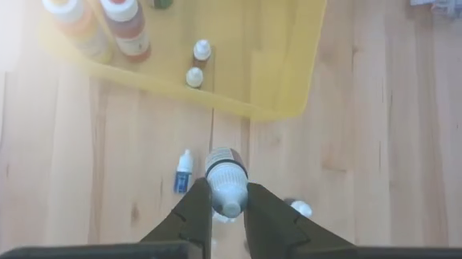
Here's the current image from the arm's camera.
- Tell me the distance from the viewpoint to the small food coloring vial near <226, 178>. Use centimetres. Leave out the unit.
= 10.1
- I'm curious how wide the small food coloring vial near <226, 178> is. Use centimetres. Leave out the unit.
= 1.5
